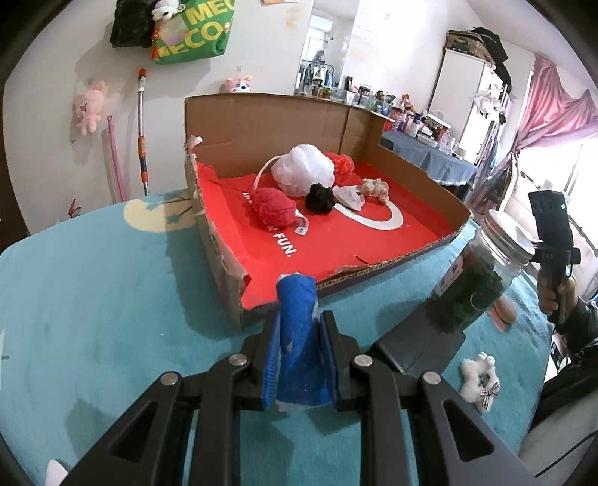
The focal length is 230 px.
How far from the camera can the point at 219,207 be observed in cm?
23.7

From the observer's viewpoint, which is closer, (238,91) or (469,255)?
(469,255)

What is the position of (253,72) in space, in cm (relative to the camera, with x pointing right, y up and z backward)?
(-23.4, 95.7, -86.9)

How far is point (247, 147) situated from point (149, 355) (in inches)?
12.33

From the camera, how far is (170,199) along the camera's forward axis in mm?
282

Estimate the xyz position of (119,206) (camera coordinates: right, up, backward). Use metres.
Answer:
(-0.266, 0.078, -0.255)

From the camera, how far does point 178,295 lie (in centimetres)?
18.1

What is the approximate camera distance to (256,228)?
260 millimetres

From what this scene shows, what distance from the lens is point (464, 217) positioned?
293mm

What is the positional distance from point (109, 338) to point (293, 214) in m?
0.227

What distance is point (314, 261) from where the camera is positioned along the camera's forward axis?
0.236 m

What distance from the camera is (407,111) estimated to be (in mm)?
1250

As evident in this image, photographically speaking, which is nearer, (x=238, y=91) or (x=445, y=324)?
(x=445, y=324)

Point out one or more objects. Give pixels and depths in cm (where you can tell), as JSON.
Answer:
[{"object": "cardboard box", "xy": [221, 261], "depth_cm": 13.6}, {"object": "black pompom", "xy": [320, 197], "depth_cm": 28.3}, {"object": "small white plush", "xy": [478, 381], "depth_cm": 14.7}, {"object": "black block", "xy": [418, 343], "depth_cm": 11.1}, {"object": "folded blue cloth", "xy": [301, 336], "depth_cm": 11.4}, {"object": "white mesh puff", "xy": [302, 170]}]

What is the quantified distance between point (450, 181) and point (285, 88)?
45.40 inches

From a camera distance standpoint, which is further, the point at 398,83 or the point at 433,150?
the point at 398,83

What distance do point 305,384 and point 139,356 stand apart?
5.11 inches

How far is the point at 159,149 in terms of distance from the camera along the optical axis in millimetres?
915
